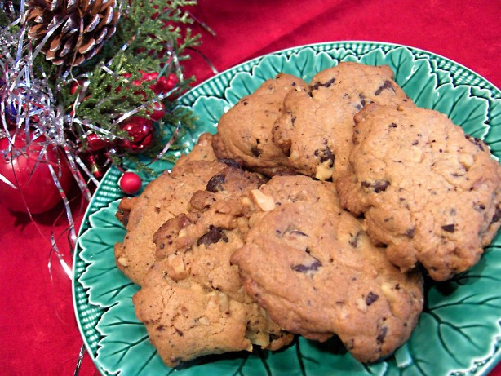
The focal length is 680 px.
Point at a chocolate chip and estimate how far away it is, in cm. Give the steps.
Location: (376, 185)
Edge pixels: (360, 183), (388, 185)
Size in the image = sqrt((388 - 360)^2 + (185 - 183)^2) = 28 px
Physical size ≈ 1.0 cm
Depth = focal length * physical size / size in the image = 680 * 1.0 / 28 = 24.3 cm
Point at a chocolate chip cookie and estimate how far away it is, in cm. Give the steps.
Location: (205, 278)
Edge pixels: (197, 356), (218, 174)
Size in the image = sqrt((218 - 197)^2 + (356 - 174)^2) = 183 px
Physical size ≈ 7.1 cm
Depth = focal length * physical size / size in the image = 680 * 7.1 / 183 = 26.4 cm
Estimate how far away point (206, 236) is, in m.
0.264
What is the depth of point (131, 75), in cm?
33.6
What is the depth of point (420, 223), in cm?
23.7
